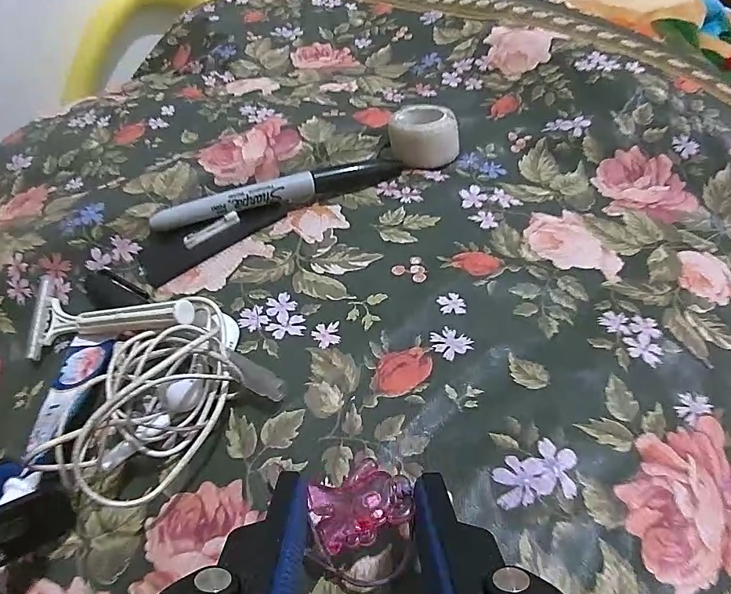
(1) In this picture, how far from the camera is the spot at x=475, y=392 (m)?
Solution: 0.161m
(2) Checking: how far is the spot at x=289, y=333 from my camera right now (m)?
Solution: 0.188m
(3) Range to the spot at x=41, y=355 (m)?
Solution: 0.193m
